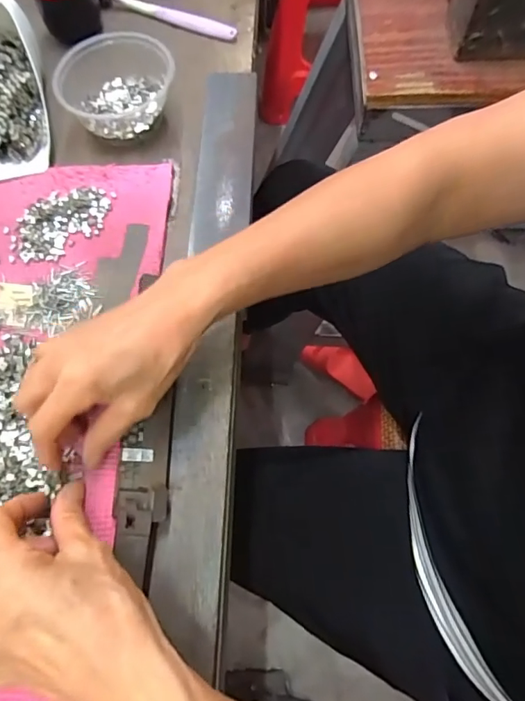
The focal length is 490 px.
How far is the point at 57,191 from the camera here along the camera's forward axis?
1.333 feet

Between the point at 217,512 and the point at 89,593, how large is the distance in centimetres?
10.4

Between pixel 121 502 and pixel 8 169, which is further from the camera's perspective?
pixel 8 169

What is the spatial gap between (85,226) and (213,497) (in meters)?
0.240

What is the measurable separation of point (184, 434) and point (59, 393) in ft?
0.345

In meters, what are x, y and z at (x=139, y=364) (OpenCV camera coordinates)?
(-0.072, 0.008, 0.277)

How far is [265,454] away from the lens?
581 millimetres

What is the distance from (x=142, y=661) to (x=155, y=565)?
88mm

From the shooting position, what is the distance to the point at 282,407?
1070 mm

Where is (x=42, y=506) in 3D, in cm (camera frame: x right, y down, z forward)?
(-13.8, 9.7, 29.7)

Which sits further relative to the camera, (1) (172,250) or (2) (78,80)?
(2) (78,80)

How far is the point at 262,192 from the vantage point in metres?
0.623

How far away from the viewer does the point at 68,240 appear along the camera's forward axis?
38.7 centimetres

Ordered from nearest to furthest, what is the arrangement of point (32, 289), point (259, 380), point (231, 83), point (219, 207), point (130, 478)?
point (130, 478)
point (32, 289)
point (219, 207)
point (231, 83)
point (259, 380)

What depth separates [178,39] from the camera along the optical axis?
19.63 inches

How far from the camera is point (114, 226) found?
39.4 centimetres

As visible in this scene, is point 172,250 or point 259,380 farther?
point 259,380

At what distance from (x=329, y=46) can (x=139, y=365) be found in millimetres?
682

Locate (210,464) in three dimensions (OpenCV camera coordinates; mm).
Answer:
(-38, 78, 341)

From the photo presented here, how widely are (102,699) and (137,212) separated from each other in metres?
0.330

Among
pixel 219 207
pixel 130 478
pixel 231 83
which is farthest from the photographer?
pixel 231 83

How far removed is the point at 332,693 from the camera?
88.7 centimetres

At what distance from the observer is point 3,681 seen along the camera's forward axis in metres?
0.241
